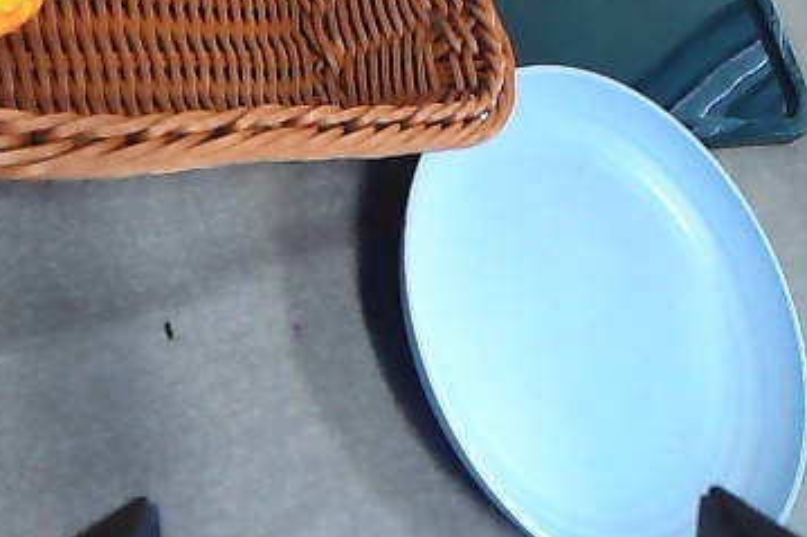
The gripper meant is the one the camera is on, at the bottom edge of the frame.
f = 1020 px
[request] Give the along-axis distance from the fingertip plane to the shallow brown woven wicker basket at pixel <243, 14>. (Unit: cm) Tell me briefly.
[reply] Approximately 25.2 centimeters.
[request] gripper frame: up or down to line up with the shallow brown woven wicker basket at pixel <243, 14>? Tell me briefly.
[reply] Shift up.
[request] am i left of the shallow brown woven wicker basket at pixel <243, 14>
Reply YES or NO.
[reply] NO.
